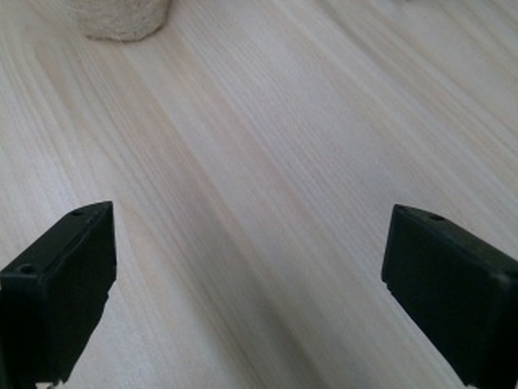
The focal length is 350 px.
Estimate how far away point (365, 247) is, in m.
0.149
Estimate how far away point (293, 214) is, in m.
0.155
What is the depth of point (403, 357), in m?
0.137
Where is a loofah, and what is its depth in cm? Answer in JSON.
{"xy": [110, 20], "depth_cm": 18.1}
